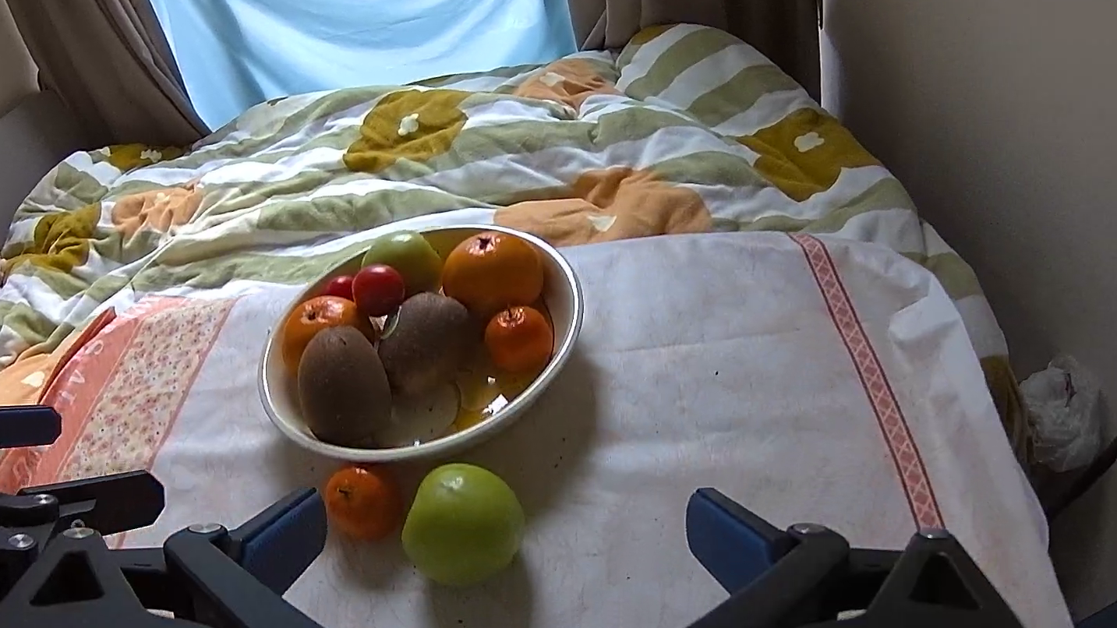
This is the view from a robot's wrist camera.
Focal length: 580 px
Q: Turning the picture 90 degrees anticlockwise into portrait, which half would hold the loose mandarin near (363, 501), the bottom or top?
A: bottom
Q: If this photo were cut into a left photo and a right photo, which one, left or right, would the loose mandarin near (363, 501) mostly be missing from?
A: right
